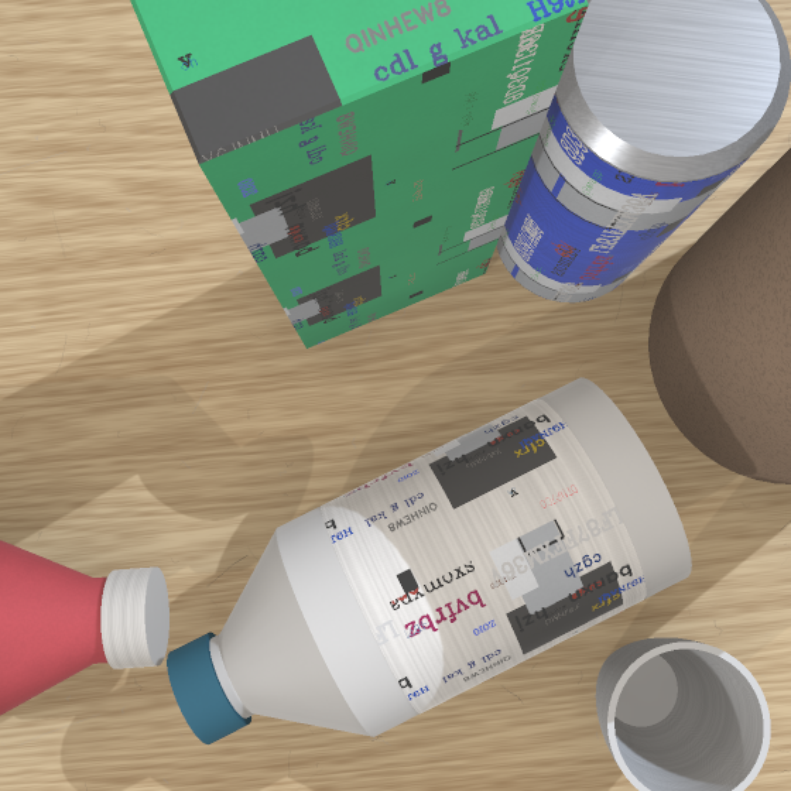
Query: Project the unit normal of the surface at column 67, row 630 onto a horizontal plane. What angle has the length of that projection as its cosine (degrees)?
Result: 65
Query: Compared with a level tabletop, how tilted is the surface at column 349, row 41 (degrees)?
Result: 0
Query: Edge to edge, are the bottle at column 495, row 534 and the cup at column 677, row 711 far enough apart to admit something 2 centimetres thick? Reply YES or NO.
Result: NO
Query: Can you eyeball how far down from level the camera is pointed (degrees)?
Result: 83
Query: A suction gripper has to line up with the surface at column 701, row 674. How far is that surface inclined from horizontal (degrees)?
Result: 79
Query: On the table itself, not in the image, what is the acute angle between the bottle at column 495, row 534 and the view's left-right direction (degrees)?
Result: 26
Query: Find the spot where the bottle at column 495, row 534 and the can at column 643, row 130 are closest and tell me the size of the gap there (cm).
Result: 3
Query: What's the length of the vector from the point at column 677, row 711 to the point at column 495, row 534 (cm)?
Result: 11
